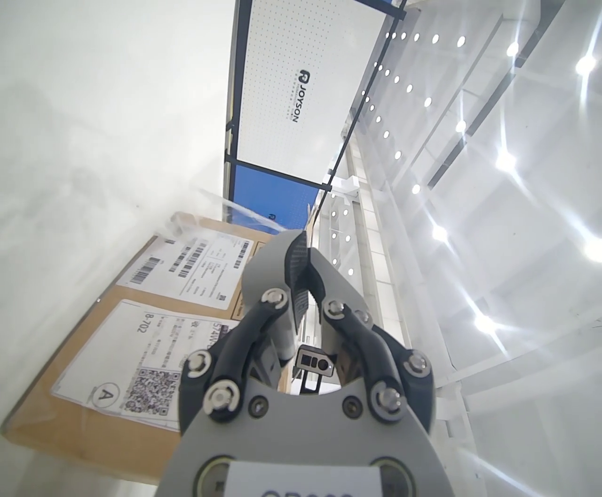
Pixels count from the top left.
Guess how far the box seen at (x=140, y=329) is from the lens. Report lengths in m. Return JSON. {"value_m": 0.162}
What's the range from the camera to pixel (x=154, y=52)? Report lengths in m. Return JSON. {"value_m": 0.163}
Determine the additional camera distance of pixel (x=157, y=116) over pixel (x=82, y=364). Report lengths in m. Return JSON. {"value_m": 0.057}
Pixel (x=109, y=320) is less than 0.1 m from camera, true? Return JSON. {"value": false}
Is pixel (x=318, y=68) more distant from the camera than 4 m? Return JSON. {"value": false}
the depth at pixel (x=423, y=365)? Report lengths in m. Return JSON. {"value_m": 0.069}
Give me the range from the camera to pixel (x=71, y=215). Report lengths in m. Return JSON. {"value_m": 0.133}
